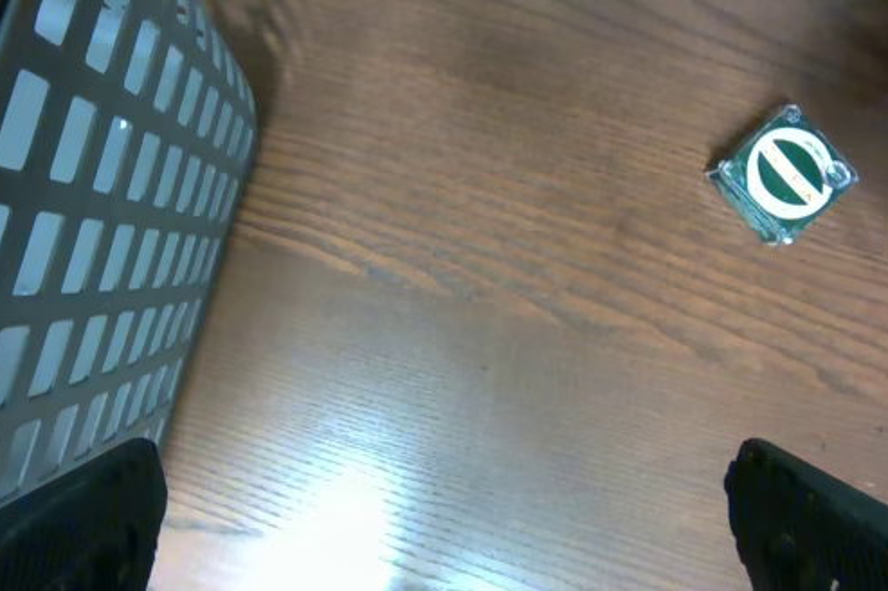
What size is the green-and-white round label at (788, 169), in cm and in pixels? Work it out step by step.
Actual size ≈ 5.2 cm
Edge pixels: (788, 128), (788, 218)
Size in pixels = 218 − 128 = 90 px
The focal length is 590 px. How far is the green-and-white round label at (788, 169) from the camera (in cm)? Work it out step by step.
Depth = focal length × actual size ÷ size in pixels = 590 × 5.2 ÷ 90 = 34.1 cm
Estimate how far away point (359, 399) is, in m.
0.380
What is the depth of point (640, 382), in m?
0.377
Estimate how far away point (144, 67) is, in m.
0.214
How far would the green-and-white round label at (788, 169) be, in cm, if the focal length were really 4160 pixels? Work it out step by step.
Depth = focal length × actual size ÷ size in pixels = 4160 × 5.2 ÷ 90 = 240.4 cm
